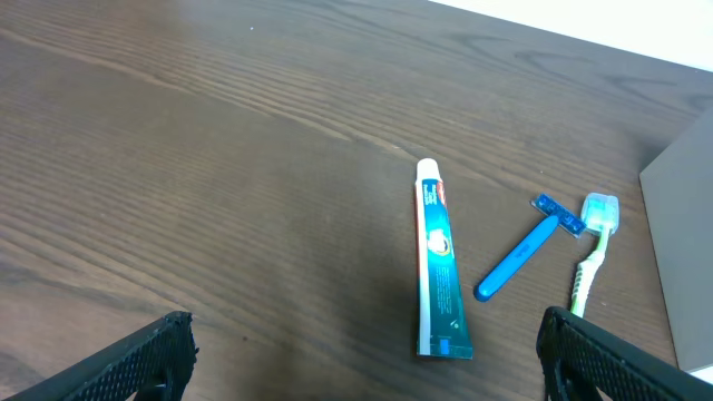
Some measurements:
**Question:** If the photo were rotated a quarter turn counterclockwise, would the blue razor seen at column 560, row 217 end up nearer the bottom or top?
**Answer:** Top

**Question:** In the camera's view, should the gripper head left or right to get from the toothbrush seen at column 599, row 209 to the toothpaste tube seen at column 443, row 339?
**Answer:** Left

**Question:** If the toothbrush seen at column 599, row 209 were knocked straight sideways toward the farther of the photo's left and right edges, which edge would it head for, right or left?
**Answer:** Left

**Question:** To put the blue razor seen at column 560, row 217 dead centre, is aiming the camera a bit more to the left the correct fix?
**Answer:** No

